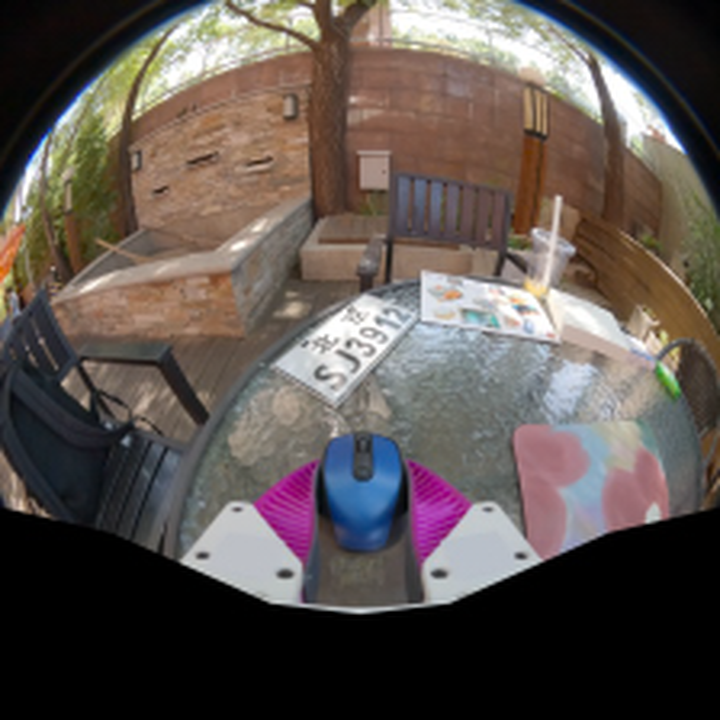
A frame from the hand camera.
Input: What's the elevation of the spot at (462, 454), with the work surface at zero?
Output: 0 mm
